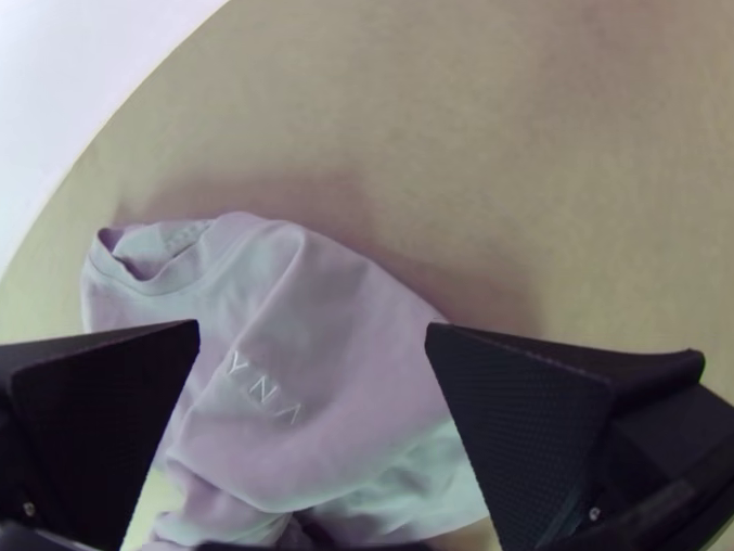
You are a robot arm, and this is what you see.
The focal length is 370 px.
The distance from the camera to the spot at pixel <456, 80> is 0.16 m.
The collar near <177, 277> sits 0.19 m from the camera.
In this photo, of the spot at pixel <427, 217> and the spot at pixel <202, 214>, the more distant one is the spot at pixel <202, 214>.
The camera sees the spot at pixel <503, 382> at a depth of 0.07 m.
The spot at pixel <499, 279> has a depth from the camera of 0.17 m.
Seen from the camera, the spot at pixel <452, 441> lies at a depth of 0.16 m.
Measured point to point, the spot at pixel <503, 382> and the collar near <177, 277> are 0.18 m apart.
